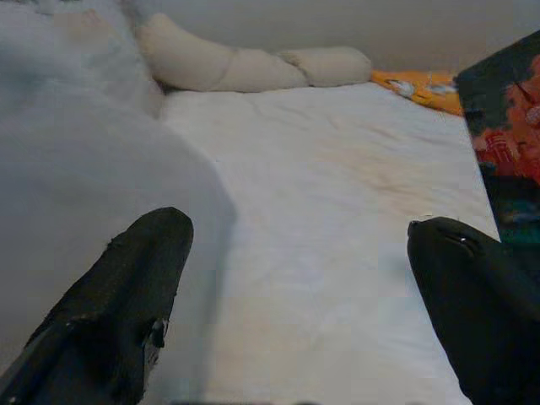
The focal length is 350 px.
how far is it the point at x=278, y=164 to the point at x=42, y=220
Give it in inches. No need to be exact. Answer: The distance of the point at x=278, y=164 from the point at x=42, y=220 is about 19 inches.
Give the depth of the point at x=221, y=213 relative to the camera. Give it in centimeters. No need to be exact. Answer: From the lens, the point at x=221, y=213 is about 38 centimeters away.
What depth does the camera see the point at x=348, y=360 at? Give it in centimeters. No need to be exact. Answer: The distance from the camera to the point at x=348, y=360 is 30 centimeters.
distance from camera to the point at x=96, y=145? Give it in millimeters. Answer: The depth of the point at x=96, y=145 is 252 millimeters.
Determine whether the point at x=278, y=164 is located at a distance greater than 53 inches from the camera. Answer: no
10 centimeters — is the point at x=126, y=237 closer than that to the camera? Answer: yes
